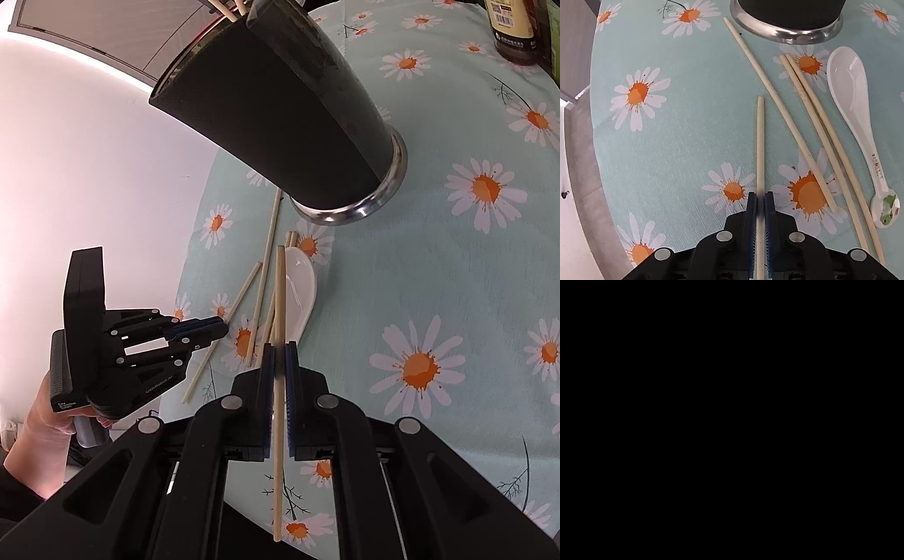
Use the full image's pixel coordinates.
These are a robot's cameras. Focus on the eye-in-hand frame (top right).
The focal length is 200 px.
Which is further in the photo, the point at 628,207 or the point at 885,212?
the point at 628,207

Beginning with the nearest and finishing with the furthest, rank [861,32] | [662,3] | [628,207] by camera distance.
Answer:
1. [628,207]
2. [861,32]
3. [662,3]

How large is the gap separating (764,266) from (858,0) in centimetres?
30.5

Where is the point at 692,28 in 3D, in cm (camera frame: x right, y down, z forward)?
(-4.2, -10.8, 17.0)

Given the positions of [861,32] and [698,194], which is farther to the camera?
[861,32]

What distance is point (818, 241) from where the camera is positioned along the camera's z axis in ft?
0.225

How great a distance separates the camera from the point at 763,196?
12.4 centimetres

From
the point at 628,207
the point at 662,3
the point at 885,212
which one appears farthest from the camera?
the point at 662,3

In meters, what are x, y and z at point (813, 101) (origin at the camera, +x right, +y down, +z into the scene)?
(0.060, -0.029, 0.136)

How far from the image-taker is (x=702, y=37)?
0.165 meters

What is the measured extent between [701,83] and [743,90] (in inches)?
1.35

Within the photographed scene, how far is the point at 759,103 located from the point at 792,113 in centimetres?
2.5

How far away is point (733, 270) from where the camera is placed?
0.213ft

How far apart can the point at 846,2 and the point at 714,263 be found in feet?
0.909

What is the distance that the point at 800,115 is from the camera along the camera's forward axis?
0.450ft

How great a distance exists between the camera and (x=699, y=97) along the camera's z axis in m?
0.148

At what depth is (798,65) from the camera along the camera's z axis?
14.8 cm

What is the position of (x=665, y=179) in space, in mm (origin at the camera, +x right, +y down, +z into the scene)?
(-49, 28, 136)

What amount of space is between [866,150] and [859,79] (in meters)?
0.054

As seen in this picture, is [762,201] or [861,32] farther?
[861,32]

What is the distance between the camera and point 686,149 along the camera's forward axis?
5.49 inches

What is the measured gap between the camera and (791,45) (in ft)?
0.506

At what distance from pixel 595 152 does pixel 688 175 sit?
0.316 feet
